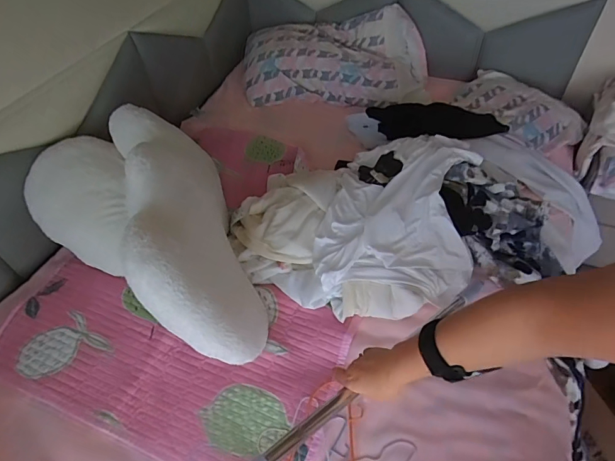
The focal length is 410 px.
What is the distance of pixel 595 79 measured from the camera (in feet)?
4.285

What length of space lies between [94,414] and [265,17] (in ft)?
4.326

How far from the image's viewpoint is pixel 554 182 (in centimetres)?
110.6

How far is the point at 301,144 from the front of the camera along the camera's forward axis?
1321 mm

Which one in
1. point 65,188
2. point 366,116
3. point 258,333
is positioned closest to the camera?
point 258,333

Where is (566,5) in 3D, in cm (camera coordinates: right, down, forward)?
(78.1, -67.9, 123.4)

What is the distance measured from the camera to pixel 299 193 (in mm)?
994

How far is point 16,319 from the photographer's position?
871 millimetres

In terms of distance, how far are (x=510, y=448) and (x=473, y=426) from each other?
0.211 ft

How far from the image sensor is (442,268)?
87.2cm

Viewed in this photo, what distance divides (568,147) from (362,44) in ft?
2.340

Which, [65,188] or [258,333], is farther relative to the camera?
[65,188]

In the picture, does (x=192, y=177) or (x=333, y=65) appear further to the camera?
(x=333, y=65)

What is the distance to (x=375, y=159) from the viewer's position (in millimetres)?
1008

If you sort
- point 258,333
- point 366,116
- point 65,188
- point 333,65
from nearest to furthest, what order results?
1. point 258,333
2. point 65,188
3. point 366,116
4. point 333,65

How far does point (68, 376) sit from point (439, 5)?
4.625 ft

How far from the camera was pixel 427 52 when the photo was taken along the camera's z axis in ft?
4.522

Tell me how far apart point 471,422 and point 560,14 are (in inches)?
47.93

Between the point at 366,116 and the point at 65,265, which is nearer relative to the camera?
the point at 65,265

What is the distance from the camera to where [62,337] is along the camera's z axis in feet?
2.745

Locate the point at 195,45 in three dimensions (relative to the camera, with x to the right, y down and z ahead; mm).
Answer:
(-353, -583, 1285)

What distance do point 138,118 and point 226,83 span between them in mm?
543

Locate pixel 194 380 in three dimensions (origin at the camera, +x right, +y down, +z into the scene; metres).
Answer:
(-0.218, 0.290, 0.787)
